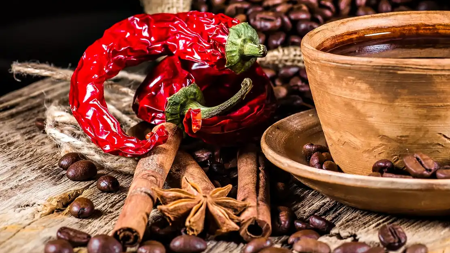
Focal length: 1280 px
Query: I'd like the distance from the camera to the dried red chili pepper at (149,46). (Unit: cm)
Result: 52.2cm, roughly.
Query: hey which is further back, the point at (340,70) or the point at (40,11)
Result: The point at (40,11) is farther.
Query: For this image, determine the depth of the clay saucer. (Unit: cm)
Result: I'd say 44.9cm.
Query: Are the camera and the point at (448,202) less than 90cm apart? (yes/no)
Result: Yes
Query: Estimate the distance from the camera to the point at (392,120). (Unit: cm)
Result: That's 46.0cm.
